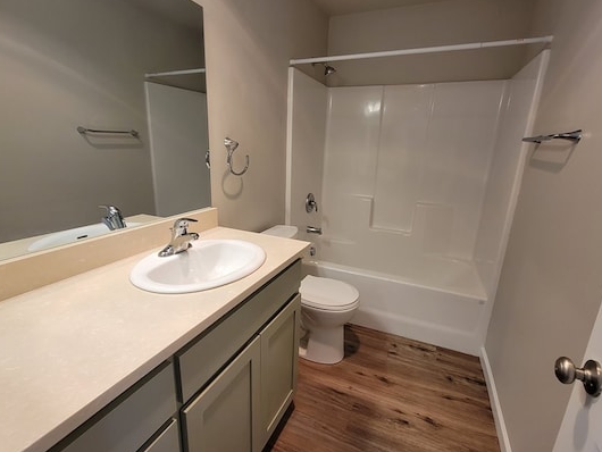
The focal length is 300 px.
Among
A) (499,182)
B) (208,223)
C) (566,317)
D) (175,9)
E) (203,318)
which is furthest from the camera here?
(499,182)

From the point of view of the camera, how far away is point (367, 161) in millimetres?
2789

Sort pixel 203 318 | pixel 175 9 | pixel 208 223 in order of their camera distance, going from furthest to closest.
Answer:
pixel 208 223, pixel 175 9, pixel 203 318

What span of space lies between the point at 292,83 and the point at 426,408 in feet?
7.08

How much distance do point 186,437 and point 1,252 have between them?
2.32ft

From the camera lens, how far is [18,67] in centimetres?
81

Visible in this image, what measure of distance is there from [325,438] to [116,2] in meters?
1.95

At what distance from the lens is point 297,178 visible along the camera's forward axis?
2.40 m

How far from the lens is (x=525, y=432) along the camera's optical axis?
117 cm

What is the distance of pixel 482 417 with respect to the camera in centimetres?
154

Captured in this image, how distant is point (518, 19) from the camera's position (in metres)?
2.16

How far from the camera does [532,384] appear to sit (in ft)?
3.84

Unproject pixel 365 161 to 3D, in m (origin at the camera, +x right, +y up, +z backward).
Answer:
(0.59, 0.59, -2.80)

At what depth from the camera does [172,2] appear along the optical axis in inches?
47.6

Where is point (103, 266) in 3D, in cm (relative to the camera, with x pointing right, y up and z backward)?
(-69, -14, -104)

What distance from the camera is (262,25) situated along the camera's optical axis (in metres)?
1.76

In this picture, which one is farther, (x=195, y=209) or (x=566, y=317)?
(x=195, y=209)

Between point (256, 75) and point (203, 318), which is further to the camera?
point (256, 75)

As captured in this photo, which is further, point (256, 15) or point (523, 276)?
point (256, 15)

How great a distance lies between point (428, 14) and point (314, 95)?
105 cm

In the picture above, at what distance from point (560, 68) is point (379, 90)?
56.1 inches

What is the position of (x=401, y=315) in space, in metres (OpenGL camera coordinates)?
(0.71, -0.63, -2.13)

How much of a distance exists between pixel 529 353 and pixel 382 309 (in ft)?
3.32
